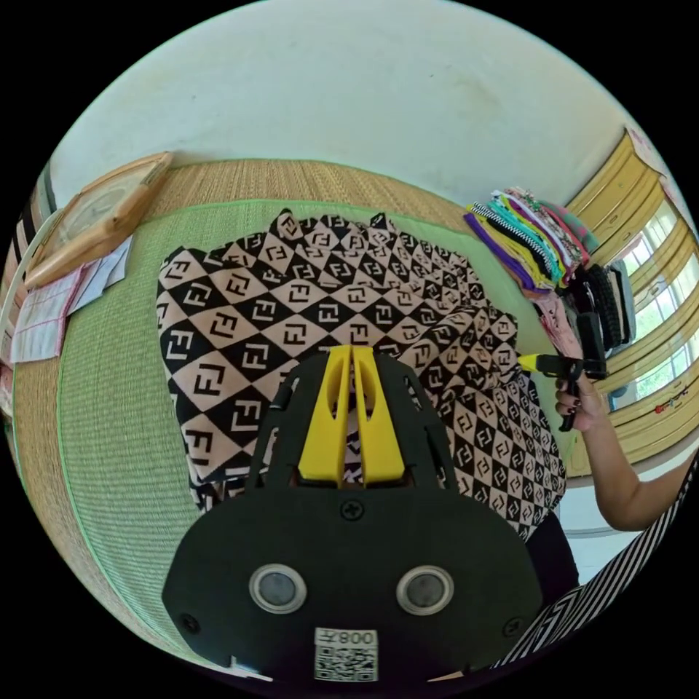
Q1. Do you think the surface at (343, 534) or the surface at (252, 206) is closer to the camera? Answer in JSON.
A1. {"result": "surface at (343, 534)"}

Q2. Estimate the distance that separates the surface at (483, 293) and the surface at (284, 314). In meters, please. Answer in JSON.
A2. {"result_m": 0.418}

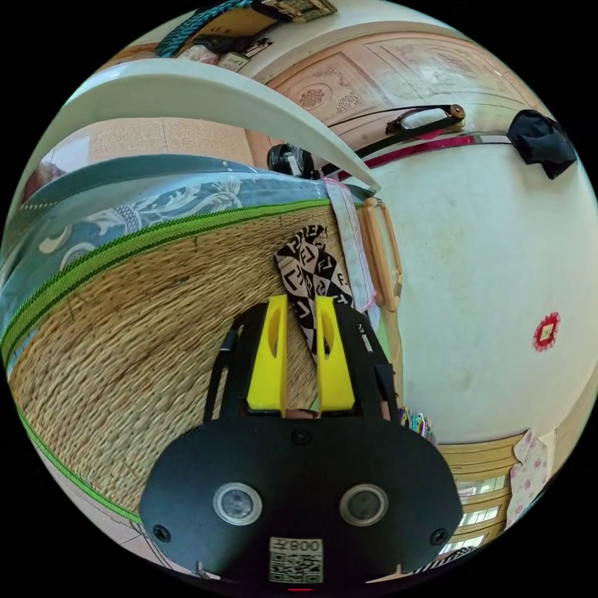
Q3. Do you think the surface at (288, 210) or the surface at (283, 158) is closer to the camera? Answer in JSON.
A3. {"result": "surface at (288, 210)"}

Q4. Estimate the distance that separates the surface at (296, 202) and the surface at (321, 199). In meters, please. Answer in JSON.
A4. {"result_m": 0.101}

